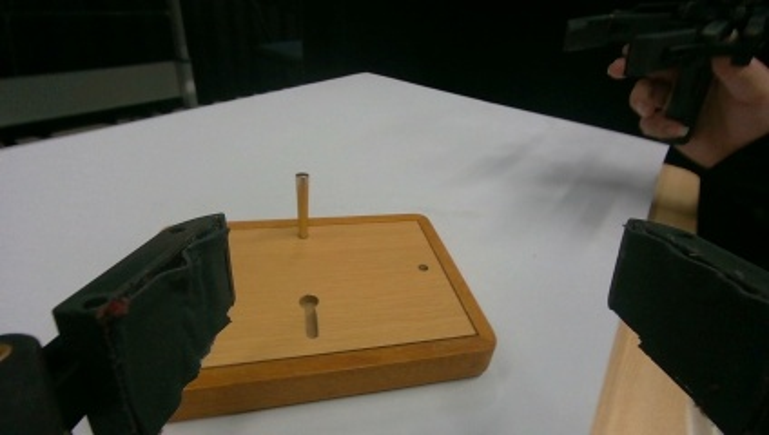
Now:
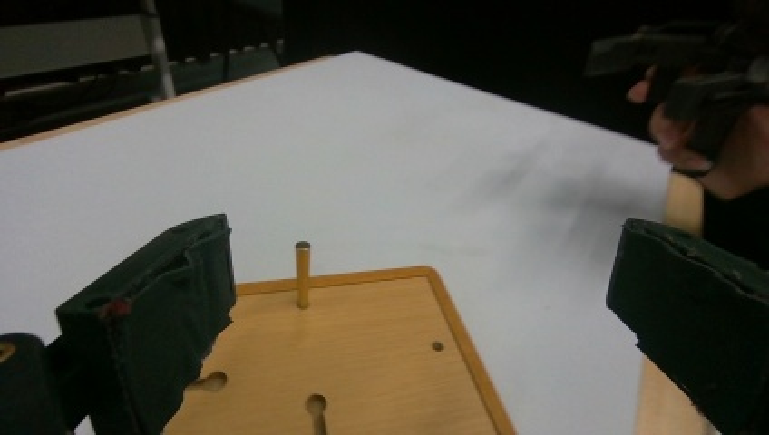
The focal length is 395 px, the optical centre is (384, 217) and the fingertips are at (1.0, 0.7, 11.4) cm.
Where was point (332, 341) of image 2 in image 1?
[327, 261]
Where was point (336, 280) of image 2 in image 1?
[334, 221]
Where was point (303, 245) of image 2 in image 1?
[303, 174]
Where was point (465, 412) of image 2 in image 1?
[445, 312]
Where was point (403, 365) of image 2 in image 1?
[390, 278]
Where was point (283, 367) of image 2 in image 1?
[281, 276]
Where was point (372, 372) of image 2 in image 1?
[361, 282]
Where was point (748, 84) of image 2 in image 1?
[702, 37]
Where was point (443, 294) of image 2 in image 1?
[432, 233]
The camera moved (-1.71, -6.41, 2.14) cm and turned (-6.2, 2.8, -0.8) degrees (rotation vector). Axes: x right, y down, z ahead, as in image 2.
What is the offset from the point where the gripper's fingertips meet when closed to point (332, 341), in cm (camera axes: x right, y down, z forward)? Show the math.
In image 1: (327, 261)
Lens distortion: small
With the camera's turn undone = (327, 261) rotated by (6.2, -2.8, 0.8) degrees = (307, 217)
Shift in y = 217 - 341 = -124 px
Pixels from centre = 217 - 217 = 0 px
Depth = (focal length × move down - pixels from centre × move ahead) / shift = (395 × (-6.41) - 0 × 2.14) / (-124) = (-2531.95 - 0) / (-124) = -2531.95 / (-124) = 20.4 cm
Right of the camera = (x - centre x) × depth / focal length = (332 - 384) × 20.4 / 395 = -2.7 cm
Down from the camera = (y - centre y) × depth / focal length = (341 - 217) × 20.4 / 395 = 6.4 cm
Offset = (right, down, depth) - fingertips = (-2.7, 6.4, 20.4) - (1.0, 0.7, 11.4) = (-3.7, 5.7, 9.0) cm
If I closed now, would that point be between the fingertips? no
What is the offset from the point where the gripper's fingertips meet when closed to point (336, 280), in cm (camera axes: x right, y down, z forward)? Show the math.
In image 1: (334, 221)
Lens distortion: small
With the camera's turn undone = (334, 221) rotated by (6.2, -2.8, 0.8) degrees = (314, 177)
Shift in y = 177 - 280 = -103 px
Pixels from centre = 177 - 217 = -40 px
Depth = (focal length × move down - pixels from centre × move ahead) / shift = (395 × (-6.41) - (-40) × 2.14) / (-103) = (-2531.95 - (-85.6)) / (-103) = -2446.35 / (-103) = 23.8 cm
Right of the camera = (x - centre x) × depth / focal length = (336 - 384) × 23.8 / 395 = -2.9 cm
Down from the camera = (y - centre y) × depth / focal length = (280 - 217) × 23.8 / 395 = 3.8 cm
Offset = (right, down, depth) - fingertips = (-2.9, 3.8, 23.8) - (1.0, 0.7, 11.4) = (-3.9, 3.1, 12.4) cm
If I closed now, would that point be between the fingertips? no
